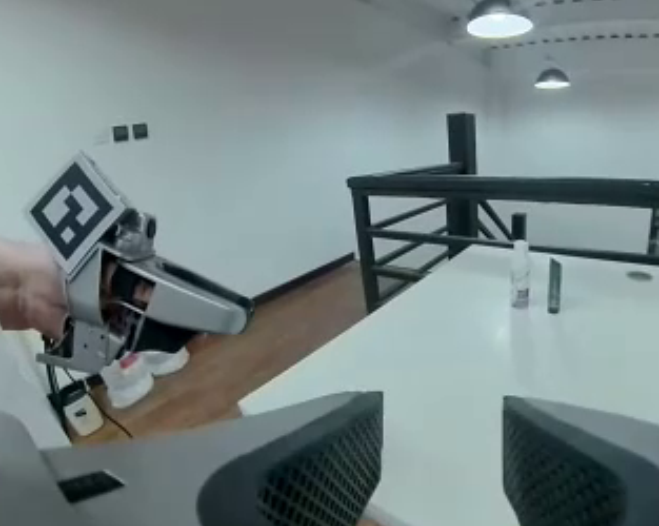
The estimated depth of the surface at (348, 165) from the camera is 121.0 inches.
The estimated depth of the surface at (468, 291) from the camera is 26.3 inches.
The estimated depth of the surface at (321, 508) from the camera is 3.3 inches.
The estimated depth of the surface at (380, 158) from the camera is 130.8 inches.
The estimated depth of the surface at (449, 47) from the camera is 148.3 inches.
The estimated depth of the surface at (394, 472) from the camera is 12.4 inches.
